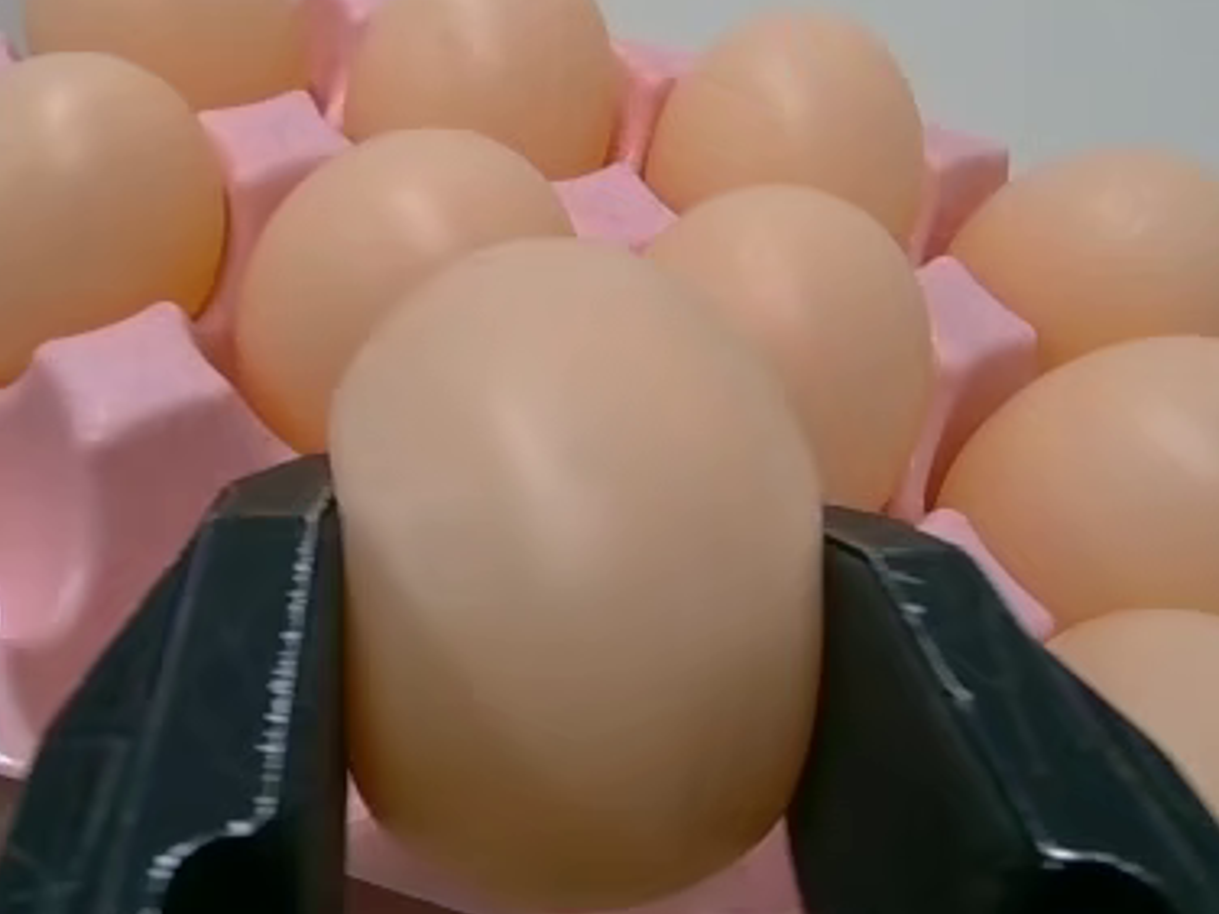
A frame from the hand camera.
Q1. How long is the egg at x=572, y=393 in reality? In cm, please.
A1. 5 cm

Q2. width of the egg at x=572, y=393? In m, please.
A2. 0.03 m

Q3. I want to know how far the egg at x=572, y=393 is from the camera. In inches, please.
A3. 3 in

